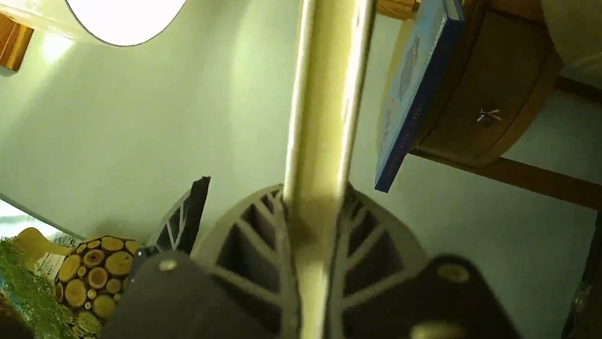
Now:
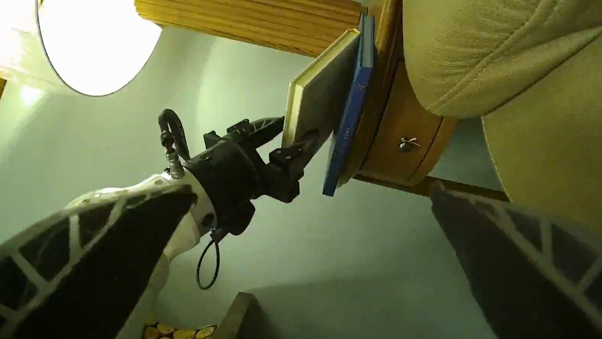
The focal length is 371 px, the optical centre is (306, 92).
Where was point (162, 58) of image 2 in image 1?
[197, 7]
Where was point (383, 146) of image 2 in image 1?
[456, 119]
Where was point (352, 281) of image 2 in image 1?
hidden
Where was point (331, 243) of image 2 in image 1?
hidden
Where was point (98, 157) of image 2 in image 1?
[127, 112]
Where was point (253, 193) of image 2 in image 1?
moved
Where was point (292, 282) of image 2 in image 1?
hidden
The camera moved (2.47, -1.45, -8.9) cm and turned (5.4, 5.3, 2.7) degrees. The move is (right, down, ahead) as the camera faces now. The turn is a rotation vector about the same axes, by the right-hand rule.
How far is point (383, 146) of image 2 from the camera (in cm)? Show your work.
In image 1: (456, 119)
Lens distortion: small
Without the rotation = (456, 119) rotated by (-5.4, -5.3, -2.7) degrees = (421, 147)
Disparity in x = 421 − 383 = 38 px
Pixels from centre = 421 − 306 = 115 px
Depth = (focal length × move right − pixels from centre × move ahead) ÷ disparity = (371 × 2.47 − 115 × (-8.9)) ÷ 38 = (916.37 − (-1023.5)) ÷ 38 = 1939.87 ÷ 38 = 51.0 cm
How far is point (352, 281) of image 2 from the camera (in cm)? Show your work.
In image 1: hidden, so can't triangulate
Depth by eye ≈ 88.8 cm
